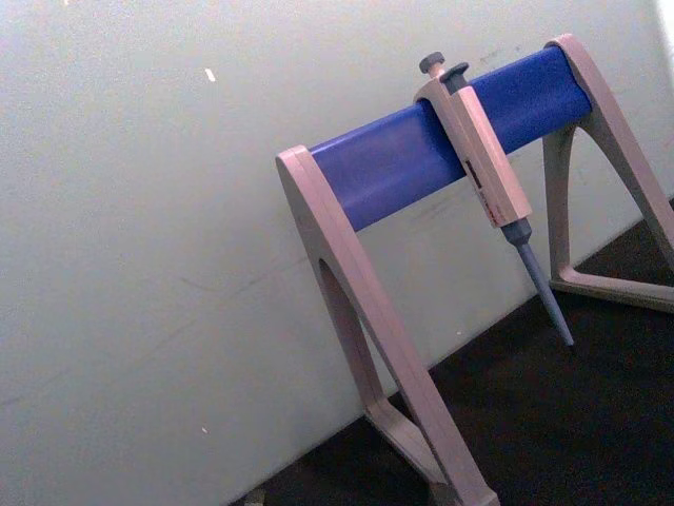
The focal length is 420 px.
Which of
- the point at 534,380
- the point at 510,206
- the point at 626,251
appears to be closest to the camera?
the point at 510,206

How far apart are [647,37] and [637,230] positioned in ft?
0.98

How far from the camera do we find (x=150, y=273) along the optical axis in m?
0.41

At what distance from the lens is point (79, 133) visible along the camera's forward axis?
0.38 m

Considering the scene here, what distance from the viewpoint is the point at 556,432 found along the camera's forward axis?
35.0 cm

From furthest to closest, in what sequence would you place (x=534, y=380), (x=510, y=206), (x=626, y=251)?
(x=626, y=251), (x=534, y=380), (x=510, y=206)

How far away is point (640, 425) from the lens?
0.32 m

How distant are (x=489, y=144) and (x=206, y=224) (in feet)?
0.93

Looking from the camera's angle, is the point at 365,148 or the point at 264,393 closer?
the point at 365,148

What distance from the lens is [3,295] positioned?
0.37m

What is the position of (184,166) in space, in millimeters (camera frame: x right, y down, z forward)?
(-155, -81, 415)

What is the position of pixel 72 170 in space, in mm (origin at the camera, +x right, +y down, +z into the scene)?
(-247, -71, 381)

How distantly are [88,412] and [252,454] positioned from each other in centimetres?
17.6

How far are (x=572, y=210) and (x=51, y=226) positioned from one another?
63.8 centimetres

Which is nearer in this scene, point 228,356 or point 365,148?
point 365,148

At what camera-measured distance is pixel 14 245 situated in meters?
0.37

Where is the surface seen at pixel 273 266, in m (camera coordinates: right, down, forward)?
(-0.072, 0.021, 0.458)

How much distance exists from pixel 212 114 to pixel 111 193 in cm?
12.5

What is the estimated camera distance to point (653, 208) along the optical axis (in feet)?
1.15

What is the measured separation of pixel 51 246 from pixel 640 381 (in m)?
0.54

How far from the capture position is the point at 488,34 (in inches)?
20.75

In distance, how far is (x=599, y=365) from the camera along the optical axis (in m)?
0.40
